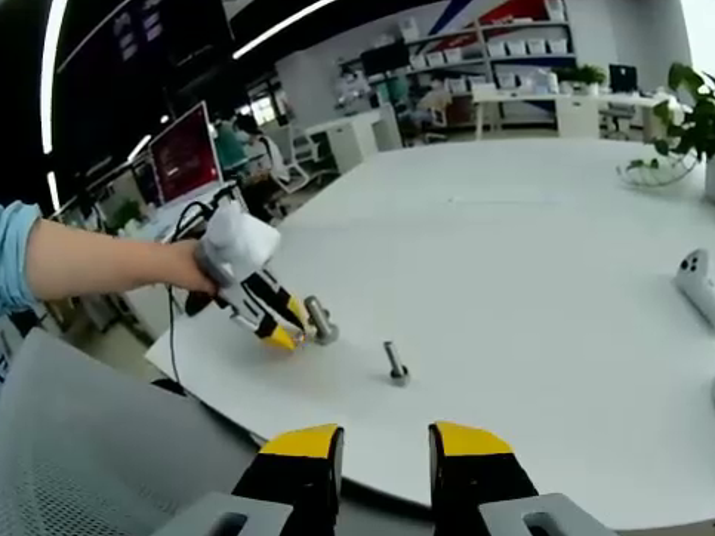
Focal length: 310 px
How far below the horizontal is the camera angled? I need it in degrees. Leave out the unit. 30
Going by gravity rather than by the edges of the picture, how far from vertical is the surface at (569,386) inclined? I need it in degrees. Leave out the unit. 90
